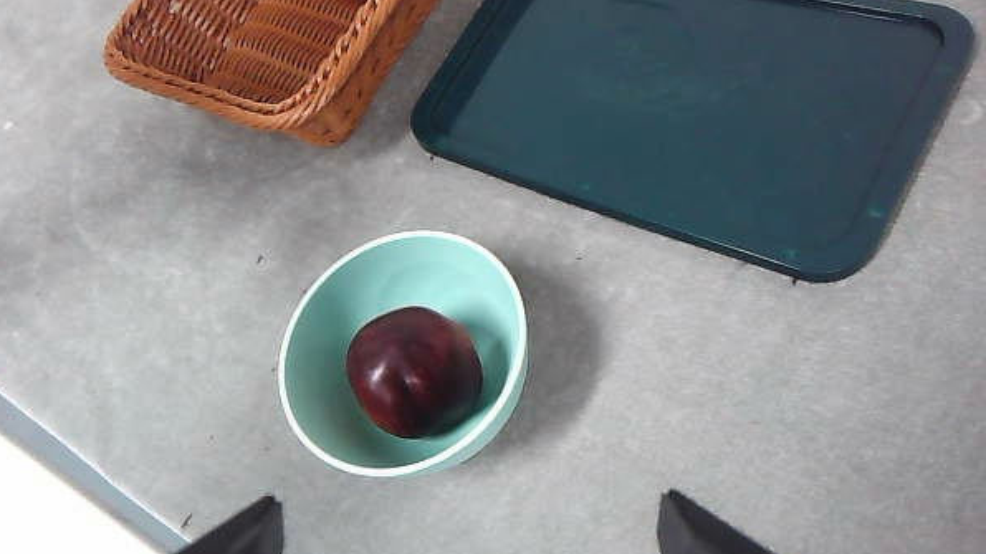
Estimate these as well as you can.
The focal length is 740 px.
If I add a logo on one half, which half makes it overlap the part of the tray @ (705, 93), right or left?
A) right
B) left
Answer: A)
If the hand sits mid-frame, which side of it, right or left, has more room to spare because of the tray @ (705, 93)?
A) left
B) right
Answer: A)
